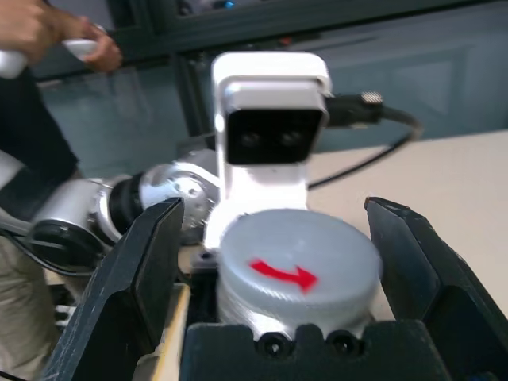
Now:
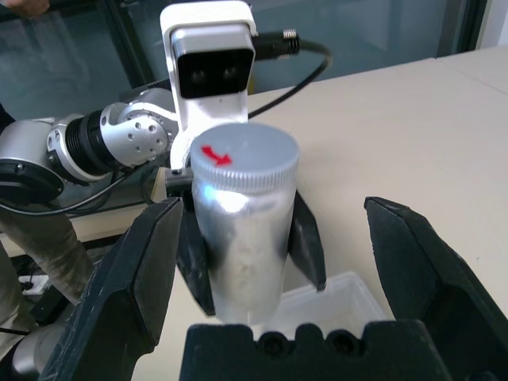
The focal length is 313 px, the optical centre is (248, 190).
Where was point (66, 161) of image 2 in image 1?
[106, 225]
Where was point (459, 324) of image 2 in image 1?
on the gripper
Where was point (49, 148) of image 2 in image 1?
[92, 211]
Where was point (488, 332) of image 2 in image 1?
on the gripper
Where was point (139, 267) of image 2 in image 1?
on the gripper
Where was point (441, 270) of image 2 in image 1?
on the gripper
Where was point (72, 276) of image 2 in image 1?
hidden
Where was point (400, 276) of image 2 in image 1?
on the gripper
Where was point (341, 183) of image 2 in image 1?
hidden
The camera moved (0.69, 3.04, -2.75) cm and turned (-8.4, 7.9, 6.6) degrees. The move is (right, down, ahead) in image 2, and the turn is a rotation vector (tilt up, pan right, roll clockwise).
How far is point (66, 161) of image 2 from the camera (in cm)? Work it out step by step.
Match in image 1: (106, 225)
Lens distortion: small
Without the rotation = (106, 225) rotated by (8.4, -7.9, -6.6) degrees = (55, 200)
Disparity in y = 200 − 161 = 39 px
Pixels from centre = 200 − 190 = 10 px
Depth = (focal length × move down − pixels from centre × move ahead) / disparity = (313 × 3.04 − 10 × (-2.75)) / 39 = (951.52 − (-27.5)) / 39 = 979.02 / 39 = 25.1 cm
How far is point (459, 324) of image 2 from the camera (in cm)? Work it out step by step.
Match in image 1: it moves with the camera, so can't triangulate
Estimated depth ≈ 7.2 cm
